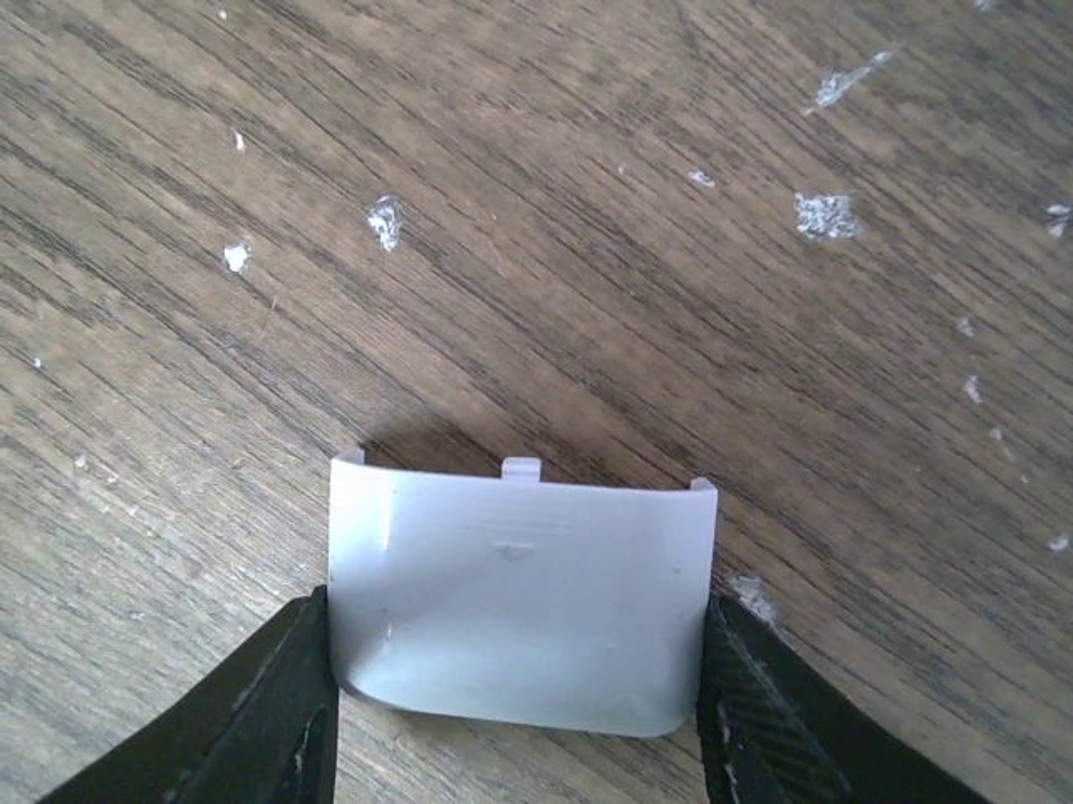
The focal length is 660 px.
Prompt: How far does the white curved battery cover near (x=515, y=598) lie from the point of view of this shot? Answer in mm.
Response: 86mm

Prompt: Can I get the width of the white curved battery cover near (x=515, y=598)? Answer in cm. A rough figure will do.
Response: 4cm

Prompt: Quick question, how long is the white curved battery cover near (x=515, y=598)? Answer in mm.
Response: 51mm

